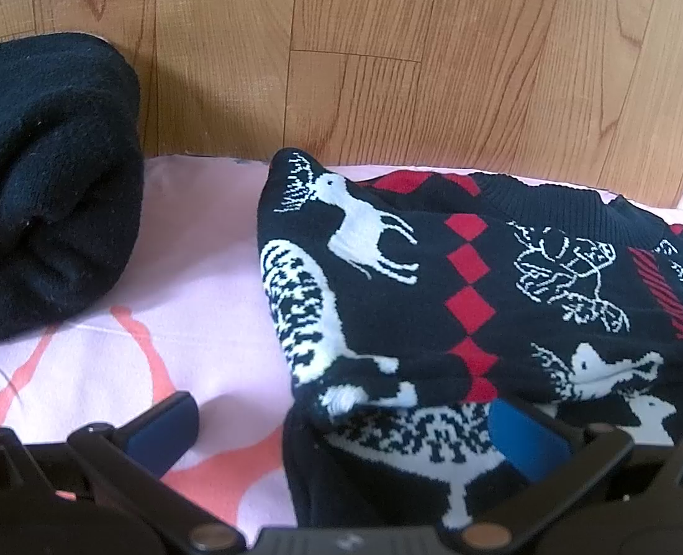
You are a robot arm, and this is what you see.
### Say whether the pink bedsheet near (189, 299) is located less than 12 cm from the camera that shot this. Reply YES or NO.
NO

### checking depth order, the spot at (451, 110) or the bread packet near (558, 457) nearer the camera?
Bread packet not found

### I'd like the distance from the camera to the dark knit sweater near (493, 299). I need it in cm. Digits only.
19.6

